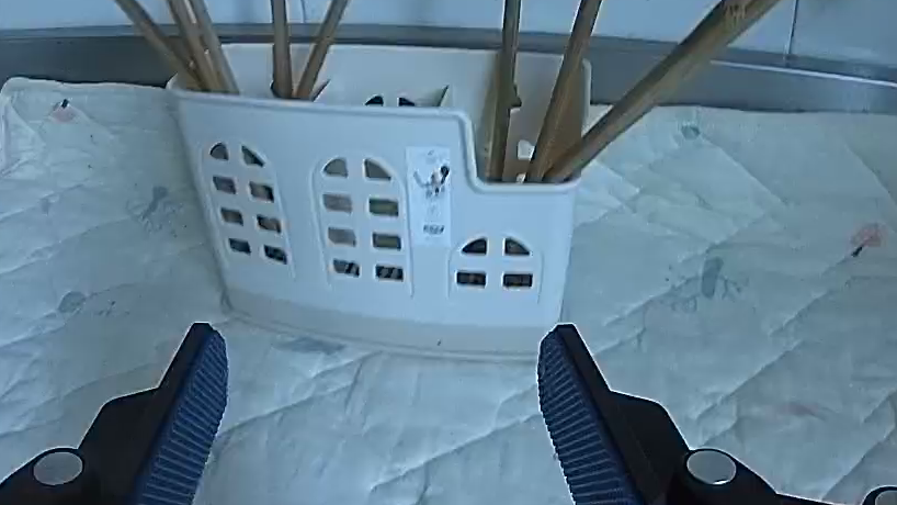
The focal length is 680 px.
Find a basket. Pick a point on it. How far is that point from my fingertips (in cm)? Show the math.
Where the fingertips would meet: at (382, 354), depth ≈ 12.9 cm
Basket: at (352, 216), depth ≈ 31.3 cm
Forward = object depth − fingertip depth = 31.3 − 12.9 = 18.4 cm
Right of the fingertips ≈ -1.2 cm
Down from the fingertips ≈ -1.4 cm
Distance = √(forward² + right² + down²) = √(18.4² + (-1.2)² + (-1.4)²) = 18.5 cm
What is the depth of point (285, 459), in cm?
29.1
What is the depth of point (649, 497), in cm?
7.4
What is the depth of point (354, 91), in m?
0.35
